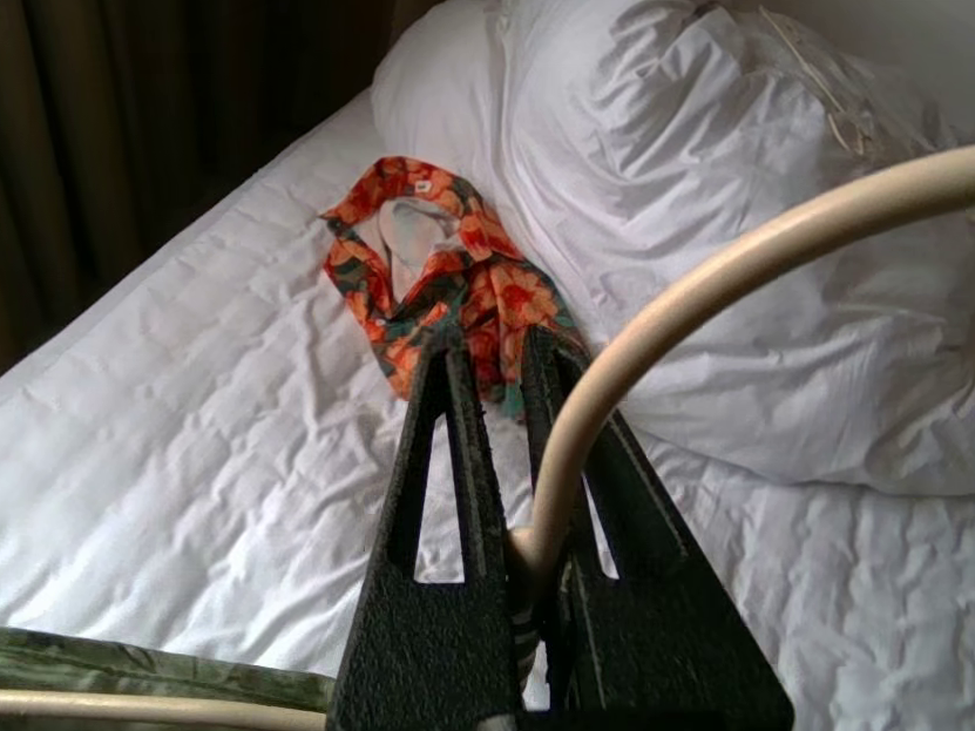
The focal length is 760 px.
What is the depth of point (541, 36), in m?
0.97
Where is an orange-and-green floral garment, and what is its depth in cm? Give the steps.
Position in the image: (451, 268)
Edges: (372, 349), (509, 238)
Span in pixels = sqrt((509 - 372)^2 + (349 - 238)^2) = 176 px
Physical span ≈ 22.5 cm
Depth = focal length * physical span / span in pixels = 760 * 22.5 / 176 = 97.2 cm
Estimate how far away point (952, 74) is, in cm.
109.3
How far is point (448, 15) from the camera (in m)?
1.15
